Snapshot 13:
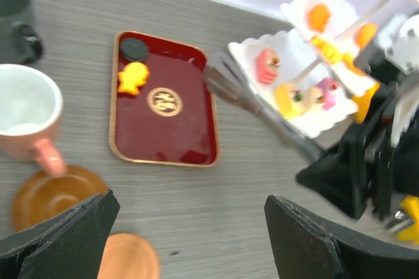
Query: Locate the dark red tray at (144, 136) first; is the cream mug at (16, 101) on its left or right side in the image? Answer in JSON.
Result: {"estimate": "left"}
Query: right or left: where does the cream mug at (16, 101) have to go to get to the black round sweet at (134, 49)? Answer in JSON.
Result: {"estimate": "right"}
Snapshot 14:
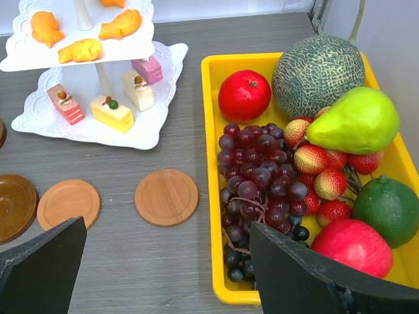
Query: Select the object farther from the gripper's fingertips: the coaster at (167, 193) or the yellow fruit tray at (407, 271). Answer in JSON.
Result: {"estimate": "yellow fruit tray"}
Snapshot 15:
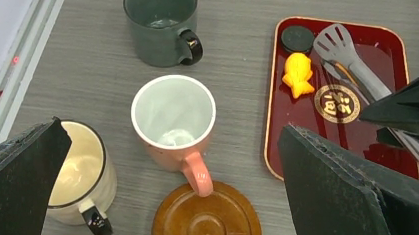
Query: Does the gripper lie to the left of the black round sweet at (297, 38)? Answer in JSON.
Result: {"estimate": true}
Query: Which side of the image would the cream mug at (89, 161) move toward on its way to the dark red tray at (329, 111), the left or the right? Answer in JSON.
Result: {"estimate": "right"}
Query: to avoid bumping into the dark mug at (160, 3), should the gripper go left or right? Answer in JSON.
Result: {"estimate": "right"}
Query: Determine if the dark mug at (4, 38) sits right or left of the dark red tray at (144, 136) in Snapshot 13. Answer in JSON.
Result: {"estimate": "left"}
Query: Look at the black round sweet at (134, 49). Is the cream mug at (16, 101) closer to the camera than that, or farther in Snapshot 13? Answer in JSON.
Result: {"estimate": "closer"}
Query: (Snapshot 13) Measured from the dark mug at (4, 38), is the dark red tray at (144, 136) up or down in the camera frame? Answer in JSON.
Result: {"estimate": "down"}
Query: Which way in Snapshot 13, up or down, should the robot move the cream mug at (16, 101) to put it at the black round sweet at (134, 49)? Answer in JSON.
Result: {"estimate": "up"}
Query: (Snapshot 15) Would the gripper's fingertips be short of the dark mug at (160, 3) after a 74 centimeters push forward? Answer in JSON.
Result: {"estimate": false}
